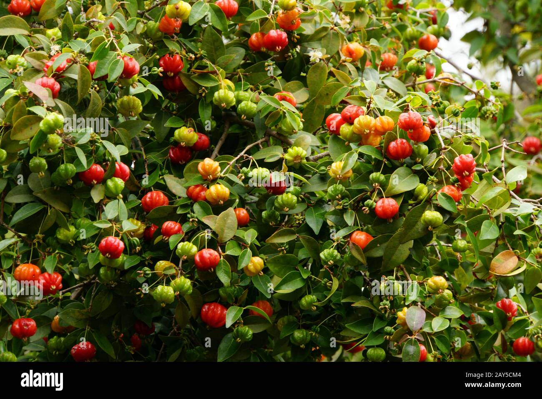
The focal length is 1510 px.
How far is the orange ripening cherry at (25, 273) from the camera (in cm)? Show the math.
Edges: (13, 272), (41, 272)
True size ≈ 2.8 cm
Apparent size = 41 - 13 = 28 px
Distance from the camera = focal length · true size / apparent size = 1510 · 2.8 / 28 = 151.0 cm
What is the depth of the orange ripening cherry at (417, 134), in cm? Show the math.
Edges: (409, 138), (430, 130)
True size ≈ 2.3 cm
Apparent size = √((430 - 409)² + (138 - 130)²) = 22 px
Distance from the camera = focal length · true size / apparent size = 1510 · 2.3 / 22 = 157.9 cm
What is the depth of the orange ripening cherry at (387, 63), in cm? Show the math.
Edges: (388, 52), (388, 71)
True size ≈ 2.2 cm
Apparent size = 71 - 52 = 19 px
Distance from the camera = focal length · true size / apparent size = 1510 · 2.2 / 19 = 174.8 cm
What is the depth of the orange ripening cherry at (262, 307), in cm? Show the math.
Edges: (249, 311), (273, 311)
True size ≈ 2.5 cm
Apparent size = 273 - 249 = 24 px
Distance from the camera = focal length · true size / apparent size = 1510 · 2.5 / 24 = 157.3 cm
